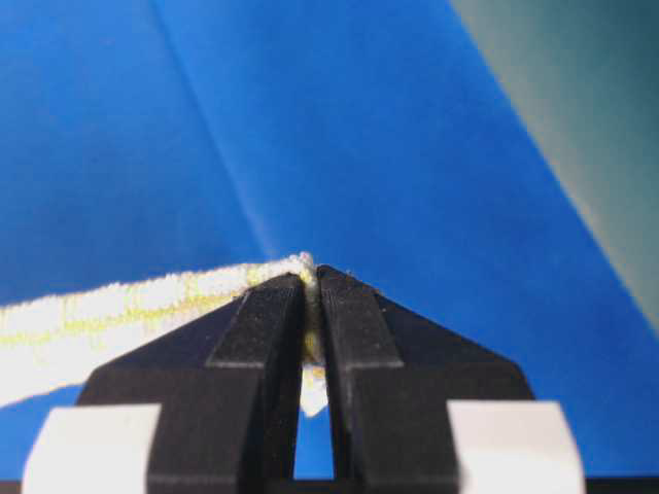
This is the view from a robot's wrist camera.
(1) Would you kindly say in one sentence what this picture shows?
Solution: A black gripper with white parts has its fingers closed at the end of a fluffy white and pale yellow cloth, over a blue surface.
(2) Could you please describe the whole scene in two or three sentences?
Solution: A black gripper with white parts reaches in from the bottom of the view, its fingers together at the end of a fuzzy white cloth with pale yellow stripes. The cloth extends to the left over a bright blue surface that has a faint line running across it. A blurry grey-green area is visible in the upper right.
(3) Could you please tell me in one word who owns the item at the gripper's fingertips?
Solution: Unknown
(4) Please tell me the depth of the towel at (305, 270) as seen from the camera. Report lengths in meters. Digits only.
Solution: 0.142
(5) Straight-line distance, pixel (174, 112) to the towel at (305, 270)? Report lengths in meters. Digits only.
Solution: 0.227
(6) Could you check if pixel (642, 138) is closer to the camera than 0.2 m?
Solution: no
